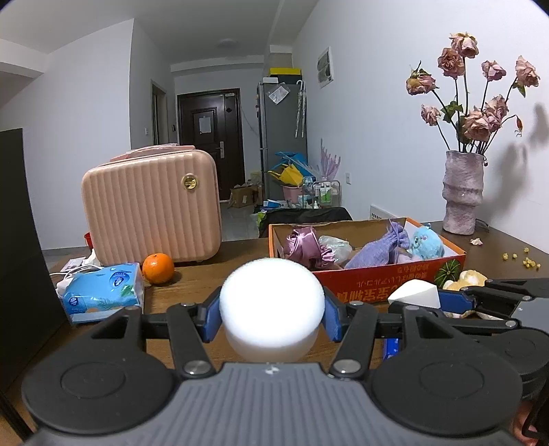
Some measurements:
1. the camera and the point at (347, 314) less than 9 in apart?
Yes
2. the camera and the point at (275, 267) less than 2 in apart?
No
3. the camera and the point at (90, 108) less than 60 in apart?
No
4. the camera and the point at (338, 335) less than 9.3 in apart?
Yes
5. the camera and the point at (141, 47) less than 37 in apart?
No
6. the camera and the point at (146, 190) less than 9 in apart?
No
